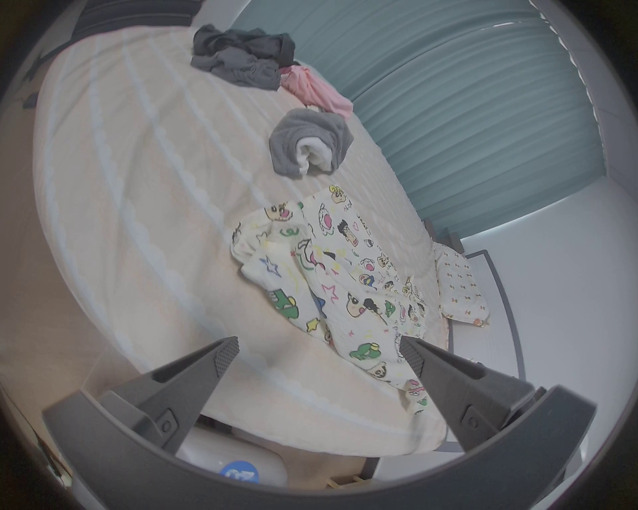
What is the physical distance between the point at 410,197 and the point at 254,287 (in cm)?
173.7

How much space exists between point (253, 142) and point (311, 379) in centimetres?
37.1

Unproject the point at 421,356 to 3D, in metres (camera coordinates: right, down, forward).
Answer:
(0.049, 0.048, 0.066)

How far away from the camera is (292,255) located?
0.631ft

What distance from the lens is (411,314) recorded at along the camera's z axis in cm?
47.2

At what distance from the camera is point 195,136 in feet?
0.580

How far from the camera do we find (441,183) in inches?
50.63

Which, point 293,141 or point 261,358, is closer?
point 261,358

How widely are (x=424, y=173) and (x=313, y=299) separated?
1.651m

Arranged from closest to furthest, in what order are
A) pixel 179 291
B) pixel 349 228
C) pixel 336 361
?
1. pixel 179 291
2. pixel 336 361
3. pixel 349 228

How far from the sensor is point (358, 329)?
22.4 centimetres

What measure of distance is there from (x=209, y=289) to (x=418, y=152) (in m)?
1.694

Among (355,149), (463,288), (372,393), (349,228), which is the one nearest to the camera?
(372,393)

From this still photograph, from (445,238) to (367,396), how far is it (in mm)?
1817

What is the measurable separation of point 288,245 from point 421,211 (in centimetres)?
178.0

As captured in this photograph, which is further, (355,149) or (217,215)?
(355,149)

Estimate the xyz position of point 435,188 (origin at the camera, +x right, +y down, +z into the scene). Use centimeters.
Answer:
(108.2, -61.5, 133.5)

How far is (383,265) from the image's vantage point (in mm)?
429

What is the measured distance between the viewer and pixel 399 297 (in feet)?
1.437

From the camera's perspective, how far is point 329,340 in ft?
0.746

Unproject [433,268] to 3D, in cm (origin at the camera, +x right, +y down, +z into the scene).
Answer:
(76.3, 8.6, 100.7)

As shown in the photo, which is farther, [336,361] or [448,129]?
[448,129]

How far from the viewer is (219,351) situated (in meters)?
0.073
